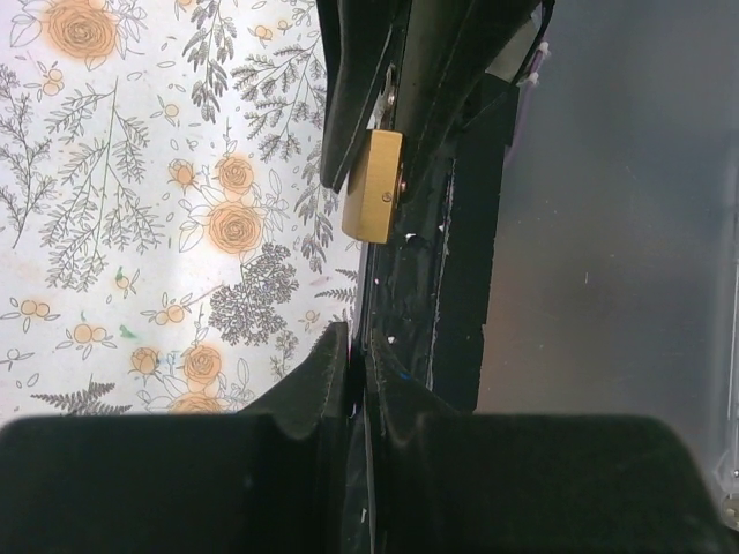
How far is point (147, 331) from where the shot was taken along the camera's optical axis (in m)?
0.324

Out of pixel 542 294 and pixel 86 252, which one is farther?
pixel 542 294

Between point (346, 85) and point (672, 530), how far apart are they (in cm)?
9.0

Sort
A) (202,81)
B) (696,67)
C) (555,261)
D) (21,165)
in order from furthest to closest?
(696,67) > (555,261) > (202,81) > (21,165)

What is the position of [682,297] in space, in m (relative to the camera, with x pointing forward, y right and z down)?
(0.541, 0.390, 0.019)

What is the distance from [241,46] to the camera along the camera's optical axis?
35.6cm

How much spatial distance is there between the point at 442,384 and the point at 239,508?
38.8 cm

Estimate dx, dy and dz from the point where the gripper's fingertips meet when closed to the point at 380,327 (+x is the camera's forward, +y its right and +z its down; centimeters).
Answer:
(24.4, 1.9, 2.2)

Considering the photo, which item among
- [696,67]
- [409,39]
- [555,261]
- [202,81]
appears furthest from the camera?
[696,67]

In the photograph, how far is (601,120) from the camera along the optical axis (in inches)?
19.66

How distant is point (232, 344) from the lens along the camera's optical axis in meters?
0.345

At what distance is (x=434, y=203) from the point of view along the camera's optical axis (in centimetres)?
41.7

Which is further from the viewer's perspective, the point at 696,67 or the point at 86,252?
the point at 696,67

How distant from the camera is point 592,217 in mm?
490

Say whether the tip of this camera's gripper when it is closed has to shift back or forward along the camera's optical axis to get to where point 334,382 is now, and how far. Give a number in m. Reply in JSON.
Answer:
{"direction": "back", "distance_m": 0.054}

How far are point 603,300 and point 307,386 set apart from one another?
0.484 metres

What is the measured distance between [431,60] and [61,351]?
318 mm

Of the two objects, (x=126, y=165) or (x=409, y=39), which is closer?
(x=409, y=39)

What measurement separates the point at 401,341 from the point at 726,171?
1.690 feet

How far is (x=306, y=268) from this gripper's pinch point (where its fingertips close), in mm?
225

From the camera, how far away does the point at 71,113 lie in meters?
0.311

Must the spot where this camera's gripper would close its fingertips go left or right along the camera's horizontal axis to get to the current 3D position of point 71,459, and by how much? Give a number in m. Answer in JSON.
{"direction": "left", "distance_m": 0.019}

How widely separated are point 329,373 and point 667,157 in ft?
1.977

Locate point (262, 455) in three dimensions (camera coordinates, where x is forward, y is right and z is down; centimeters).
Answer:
(4.3, -0.9, 1.6)

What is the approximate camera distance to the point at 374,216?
0.108 metres

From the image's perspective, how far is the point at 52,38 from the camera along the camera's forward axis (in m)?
0.309

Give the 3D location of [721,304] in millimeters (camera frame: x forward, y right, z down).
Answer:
(569, 459, 29)
